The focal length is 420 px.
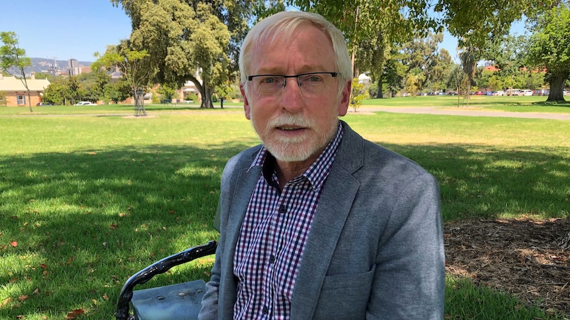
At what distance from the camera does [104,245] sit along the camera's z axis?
402cm

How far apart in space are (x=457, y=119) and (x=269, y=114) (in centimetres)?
2504

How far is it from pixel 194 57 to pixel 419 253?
35.8m

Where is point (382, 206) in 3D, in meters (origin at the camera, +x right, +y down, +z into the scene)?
(0.32, 0.15, 1.37)

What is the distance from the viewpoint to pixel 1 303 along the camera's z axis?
3.01 meters

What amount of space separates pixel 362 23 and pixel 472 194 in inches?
107

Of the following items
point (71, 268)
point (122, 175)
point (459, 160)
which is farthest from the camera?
point (459, 160)

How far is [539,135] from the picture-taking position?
49.2ft

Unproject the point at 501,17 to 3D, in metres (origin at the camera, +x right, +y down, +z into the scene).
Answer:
(3.02, -1.99, 5.85)

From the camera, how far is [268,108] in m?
1.70

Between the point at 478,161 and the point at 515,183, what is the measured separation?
2.46 m

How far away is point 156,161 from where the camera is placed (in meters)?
8.98

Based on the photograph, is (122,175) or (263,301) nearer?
(263,301)

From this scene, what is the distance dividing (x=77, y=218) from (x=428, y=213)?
4467 millimetres

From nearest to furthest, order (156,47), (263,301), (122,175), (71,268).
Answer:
(263,301) < (71,268) < (122,175) < (156,47)

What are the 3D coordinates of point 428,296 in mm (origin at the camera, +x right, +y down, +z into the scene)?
(447, 427, 1312)

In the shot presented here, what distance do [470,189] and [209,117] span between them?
24289 mm

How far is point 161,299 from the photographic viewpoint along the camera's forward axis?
227 centimetres

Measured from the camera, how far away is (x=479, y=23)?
19.6 feet

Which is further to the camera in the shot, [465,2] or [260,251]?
[465,2]

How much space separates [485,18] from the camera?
5.83m

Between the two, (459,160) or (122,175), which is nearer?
(122,175)

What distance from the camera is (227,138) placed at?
15.4 metres
